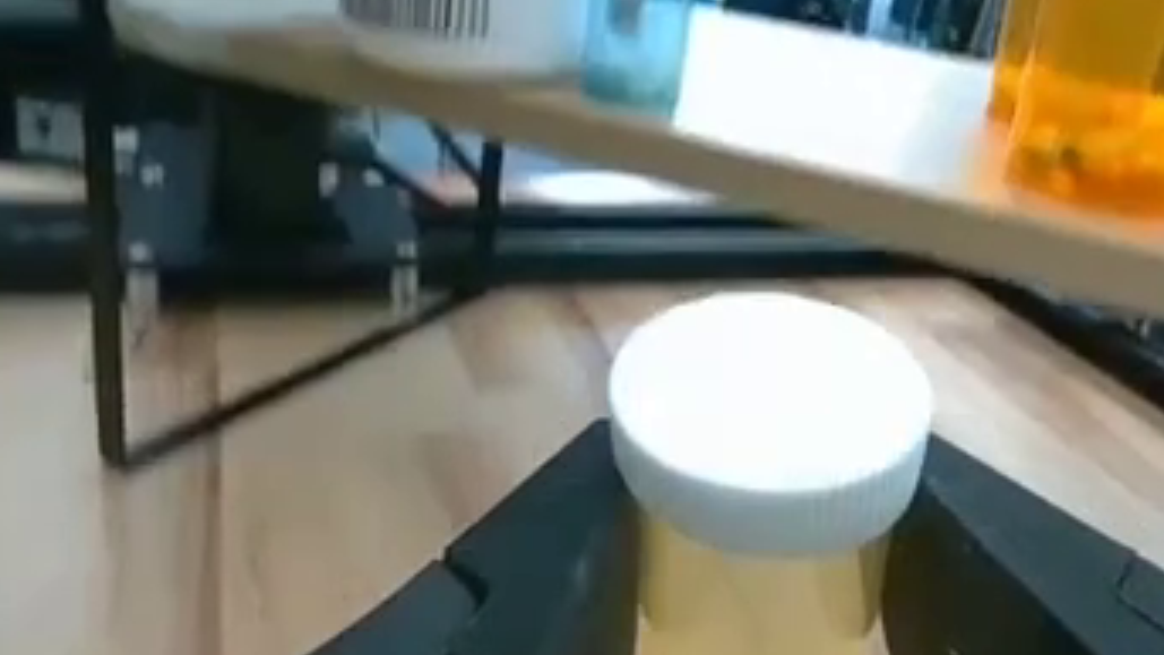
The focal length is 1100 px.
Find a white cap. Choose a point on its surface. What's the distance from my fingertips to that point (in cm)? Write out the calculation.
Where the fingertips would meet: pixel (767, 452), depth ≈ 10.9 cm
White cap: pixel (772, 395), depth ≈ 9.1 cm
Ahead = object depth − fingertip depth = 9.1 − 10.9 = -1.8 cm
Right of the fingertips ≈ -0.1 cm
Down from the fingertips ≈ -0.8 cm
Straight-line distance = √(ahead² + right² + down²) = √((-1.8)² + (-0.1)² + (-0.8)²) = 2.0 cm
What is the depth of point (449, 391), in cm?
42.0
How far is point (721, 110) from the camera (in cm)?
25.2
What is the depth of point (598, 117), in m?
0.232
